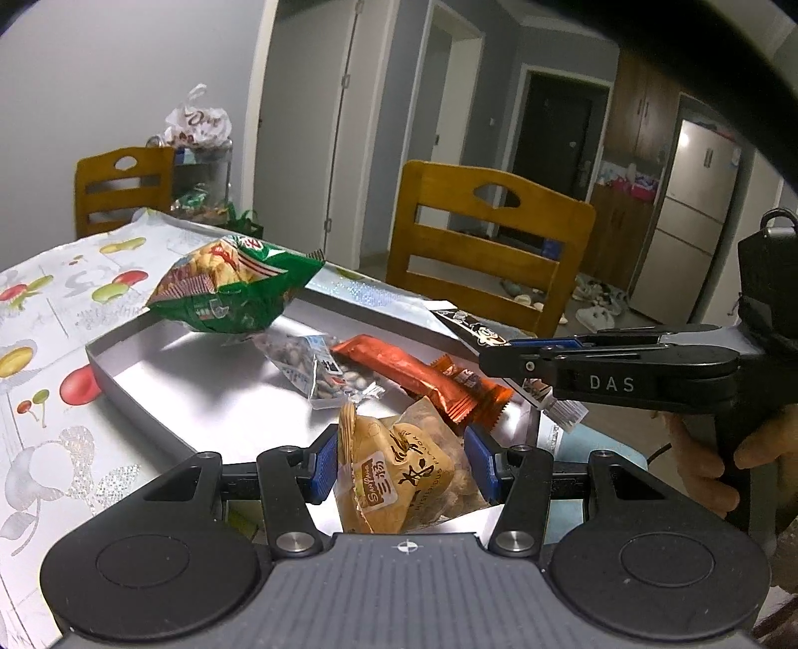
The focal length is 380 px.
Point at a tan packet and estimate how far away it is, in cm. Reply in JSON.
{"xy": [394, 476], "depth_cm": 11.6}
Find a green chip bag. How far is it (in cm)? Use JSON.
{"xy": [234, 285], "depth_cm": 22.2}
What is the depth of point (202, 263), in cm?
22.4
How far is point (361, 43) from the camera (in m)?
1.854
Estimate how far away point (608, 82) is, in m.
2.716
